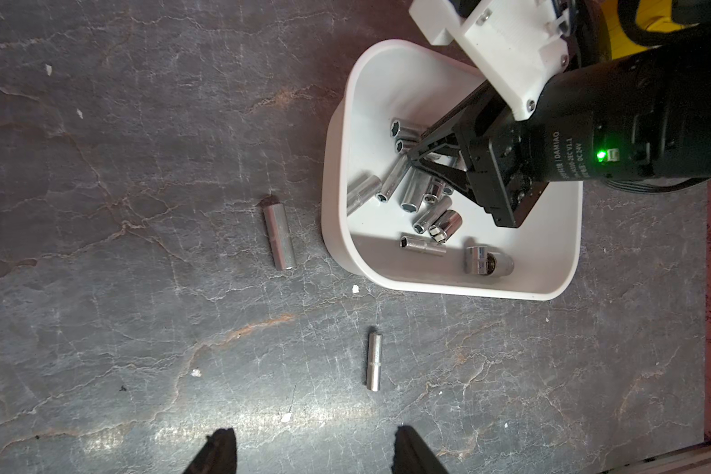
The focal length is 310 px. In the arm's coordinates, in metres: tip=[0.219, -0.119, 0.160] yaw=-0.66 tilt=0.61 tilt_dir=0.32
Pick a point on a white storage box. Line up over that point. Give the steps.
White storage box: at (447, 287)
Where the gripper would land: (244, 344)
Error right in the image: about 0.136 m
Error up in the image: about 0.041 m
Image right, in the arm's axes = (cos(yaw), sin(yaw)) = (cos(-0.66), sin(-0.66)) = (0.790, -0.613)
Image up, in the arm's axes = (-sin(yaw), cos(yaw)) = (0.613, 0.790)
Move = error right * image right + error up * image up = 0.136 * (0.790, -0.613) + 0.041 * (0.613, 0.790) = (0.133, -0.051) m
New position = tip + move = (0.219, -0.119) + (0.133, -0.051) = (0.352, -0.170) m
Length of the move = sqrt(0.133^2 + (-0.051)^2) = 0.142 m
Already lined up (within 0.02 m)? 0.142 >= 0.02, so no
